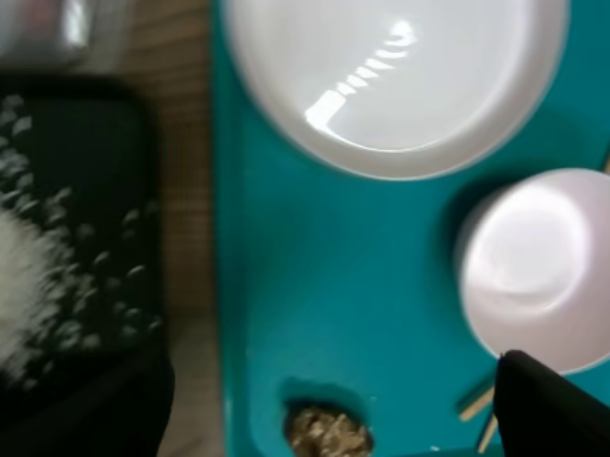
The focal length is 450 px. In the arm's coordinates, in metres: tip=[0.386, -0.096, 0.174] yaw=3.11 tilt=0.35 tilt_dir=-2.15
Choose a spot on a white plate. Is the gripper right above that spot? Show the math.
White plate: at (398, 49)
Where the gripper would land: (278, 216)
Gap right in the picture ≈ 0.068 m
Gap up in the picture ≈ 0.097 m
Picture right, in the arm's axes = (cos(yaw), sin(yaw)) = (cos(3.11), sin(3.11)) = (-1.000, 0.032)
Picture up, in the arm's axes = (-sin(yaw), cos(yaw)) = (-0.032, -1.000)
Move = gap right · picture right + gap up · picture up = 0.068 · (-1.000, 0.032) + 0.097 · (-0.032, -1.000) = (-0.071, -0.095) m
New position = tip + move = (0.386, -0.096) + (-0.071, -0.095) = (0.315, -0.191) m
Length of the move = √((-0.071)² + (-0.095)²) = 0.119 m
Lined up (within 0.02 m)? 0.119 ≥ 0.02, so no
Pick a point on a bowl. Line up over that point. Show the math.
Bowl: at (562, 249)
Where the gripper would land: (278, 216)
Gap right in the picture ≈ 0.186 m
Gap up in the picture ≈ -0.024 m
Picture right, in the arm's axes = (cos(yaw), sin(yaw)) = (cos(3.11), sin(3.11)) = (-1.000, 0.032)
Picture up, in the arm's axes = (-sin(yaw), cos(yaw)) = (-0.032, -1.000)
Move = gap right · picture right + gap up · picture up = 0.186 · (-1.000, 0.032) + (-0.024) · (-0.032, -1.000) = (-0.185, 0.030) m
New position = tip + move = (0.386, -0.096) + (-0.185, 0.030) = (0.201, -0.066) m
Length of the move = √((-0.185)² + 0.030²) = 0.187 m
Lined up already (within 0.02 m)? 0.187 ≥ 0.02, so no
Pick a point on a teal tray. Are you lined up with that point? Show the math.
Teal tray: at (345, 334)
Where the gripper would land: (278, 216)
Gap right in the picture ≈ 0.041 m
Gap up in the picture ≈ -0.078 m
Picture right, in the arm's axes = (cos(yaw), sin(yaw)) = (cos(3.11), sin(3.11)) = (-1.000, 0.032)
Picture up, in the arm's axes = (-sin(yaw), cos(yaw)) = (-0.032, -1.000)
Move = gap right · picture right + gap up · picture up = 0.041 · (-1.000, 0.032) + (-0.078) · (-0.032, -1.000) = (-0.039, 0.079) m
New position = tip + move = (0.386, -0.096) + (-0.039, 0.079) = (0.347, -0.017) m
Length of the move = √((-0.039)² + 0.079²) = 0.088 m
Lined up (within 0.02 m)? 0.088 ≥ 0.02, so no
